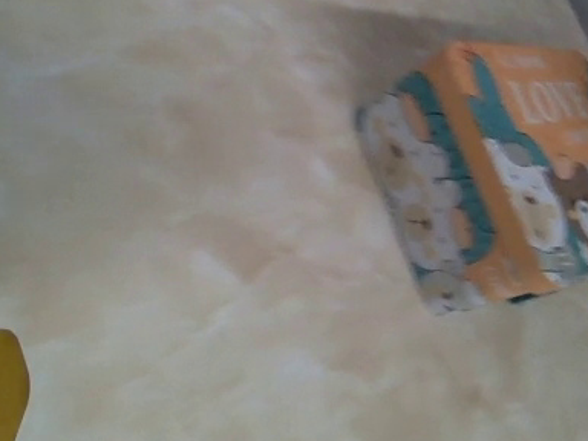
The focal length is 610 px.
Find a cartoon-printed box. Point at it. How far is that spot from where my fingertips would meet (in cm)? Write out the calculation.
Where the fingertips would meet: pixel (324, 365), depth ≈ 9.4 cm
Cartoon-printed box: pixel (515, 178), depth ≈ 28.2 cm
Ahead = object depth - fingertip depth = 28.2 - 9.4 = 18.8 cm
Right of the fingertips ≈ 9.1 cm
Down from the fingertips ≈ -1.9 cm
Distance = √(ahead² + right² + down²) = √(18.8² + 9.1² + (-1.9)²) = 21.0 cm
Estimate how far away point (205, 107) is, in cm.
28.1
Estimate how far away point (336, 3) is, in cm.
38.1
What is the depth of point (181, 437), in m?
0.211
